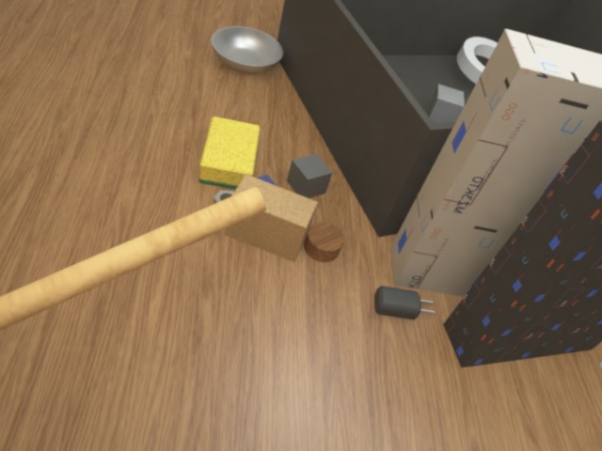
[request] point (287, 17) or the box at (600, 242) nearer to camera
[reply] Of the two, point (287, 17) and the box at (600, 242), the one nearest the camera is the box at (600, 242).
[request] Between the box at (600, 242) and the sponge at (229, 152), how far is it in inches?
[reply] Measured point to point, the sponge at (229, 152) and the box at (600, 242) are 16.4 in apart.
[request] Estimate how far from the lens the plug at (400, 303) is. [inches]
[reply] Judging by eye, the plug at (400, 303) is 22.0 in from the camera.
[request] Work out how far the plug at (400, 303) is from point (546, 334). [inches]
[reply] The distance from the plug at (400, 303) to point (546, 334) is 5.9 in.
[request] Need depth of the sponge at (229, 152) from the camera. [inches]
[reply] The camera is separated from the sponge at (229, 152) by 25.4 in.
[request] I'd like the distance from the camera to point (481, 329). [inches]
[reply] Judging by eye, point (481, 329) is 20.1 in from the camera.
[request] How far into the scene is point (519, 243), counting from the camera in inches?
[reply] From the viewpoint of this photo, point (519, 243) is 17.9 in away.
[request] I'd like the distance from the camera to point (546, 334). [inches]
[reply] Point (546, 334) is at a depth of 20.7 in.
